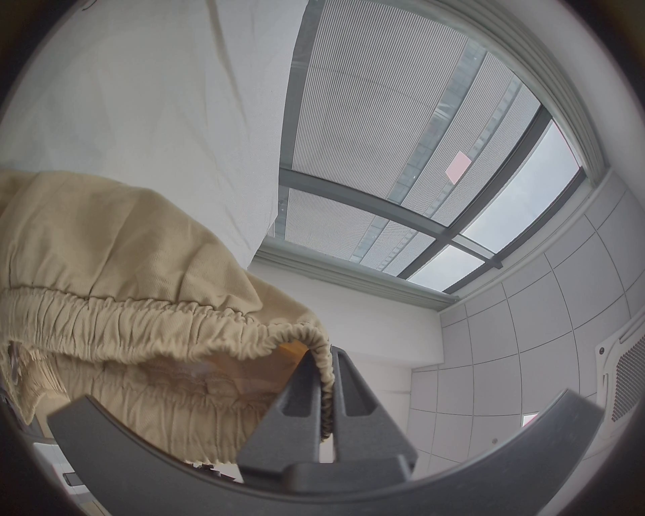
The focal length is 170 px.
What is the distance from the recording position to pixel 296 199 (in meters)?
1.45

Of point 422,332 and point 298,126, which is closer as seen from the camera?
point 298,126

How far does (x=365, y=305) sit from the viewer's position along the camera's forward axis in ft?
7.00

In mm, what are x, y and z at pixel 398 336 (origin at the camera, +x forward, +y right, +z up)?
(2002, 979, -994)

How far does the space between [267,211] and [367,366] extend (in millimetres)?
2444

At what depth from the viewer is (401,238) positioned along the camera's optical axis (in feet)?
5.25

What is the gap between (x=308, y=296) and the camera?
2.04 m

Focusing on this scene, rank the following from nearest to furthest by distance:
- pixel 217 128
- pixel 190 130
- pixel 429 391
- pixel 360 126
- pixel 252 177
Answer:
pixel 190 130, pixel 217 128, pixel 252 177, pixel 360 126, pixel 429 391

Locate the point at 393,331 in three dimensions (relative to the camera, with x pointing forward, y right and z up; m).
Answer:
(2.019, 0.901, -0.933)

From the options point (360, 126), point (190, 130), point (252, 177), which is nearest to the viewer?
point (190, 130)

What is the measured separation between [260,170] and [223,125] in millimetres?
432

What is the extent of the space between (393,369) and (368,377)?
46.0 cm

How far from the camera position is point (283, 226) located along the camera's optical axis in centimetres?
173.6

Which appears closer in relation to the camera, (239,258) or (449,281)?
(239,258)

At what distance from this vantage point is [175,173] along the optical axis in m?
0.34

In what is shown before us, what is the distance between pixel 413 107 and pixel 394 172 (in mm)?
484

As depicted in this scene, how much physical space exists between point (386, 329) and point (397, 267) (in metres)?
0.79

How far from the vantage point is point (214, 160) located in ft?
1.59

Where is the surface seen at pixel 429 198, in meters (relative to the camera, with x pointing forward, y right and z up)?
(1.275, 0.896, 0.505)

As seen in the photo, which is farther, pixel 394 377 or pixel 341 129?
pixel 394 377

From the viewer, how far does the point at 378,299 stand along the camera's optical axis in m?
2.21

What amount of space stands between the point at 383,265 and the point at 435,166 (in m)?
1.20

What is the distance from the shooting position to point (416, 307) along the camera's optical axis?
228.5cm
